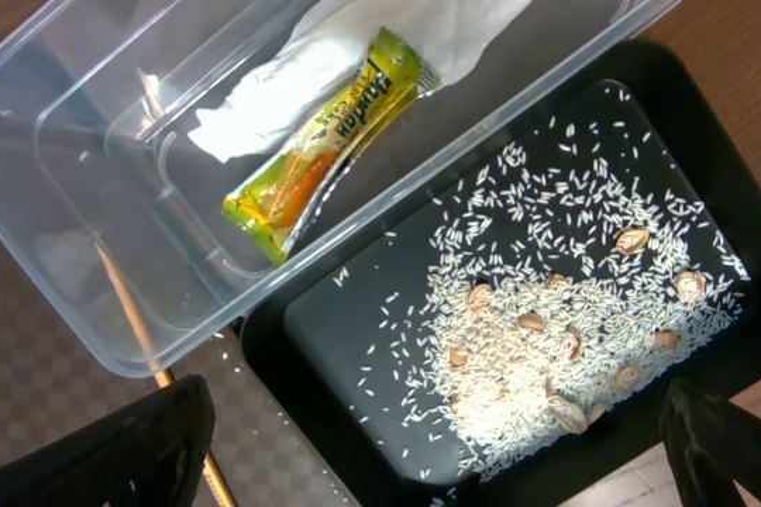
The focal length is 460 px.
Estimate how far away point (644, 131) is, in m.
0.261
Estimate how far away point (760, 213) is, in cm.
23.7
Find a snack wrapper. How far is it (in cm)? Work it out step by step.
Position in the image: (271, 204)
Edges: (250, 234), (416, 54)
Apparent size = √((416 - 250)² + (234 - 54)²) = 245 px
Actual size ≈ 13.4 cm
Depth = focal length × actual size / apparent size = 460 × 13.4 / 245 = 25.2 cm
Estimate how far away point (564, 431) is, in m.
0.284
